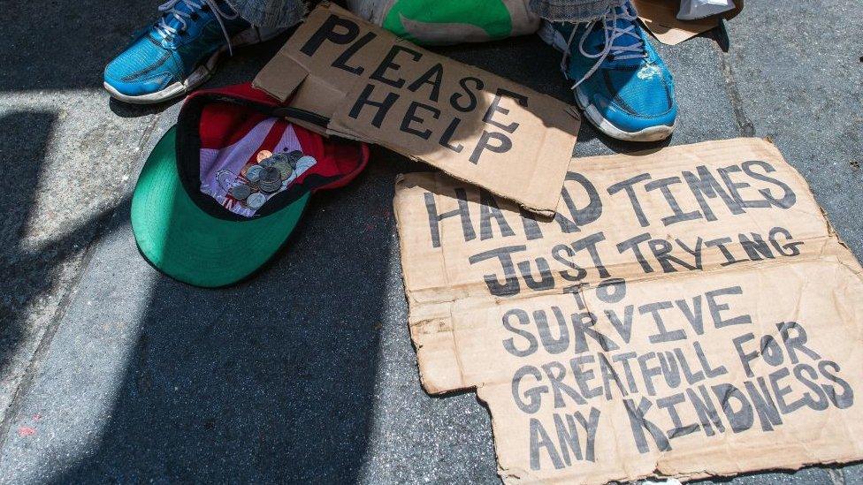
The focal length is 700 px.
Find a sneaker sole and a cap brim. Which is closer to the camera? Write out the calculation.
Sneaker sole: pixel (198, 71), depth ~ 87.3 cm
Cap brim: pixel (199, 229), depth ~ 72.9 cm
Compare the depths: 72.9 < 87.3
Closer to the camera: cap brim
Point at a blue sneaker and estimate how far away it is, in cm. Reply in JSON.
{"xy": [617, 75], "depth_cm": 81.5}
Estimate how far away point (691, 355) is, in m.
0.675
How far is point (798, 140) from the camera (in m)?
0.836
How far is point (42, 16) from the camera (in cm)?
95.7
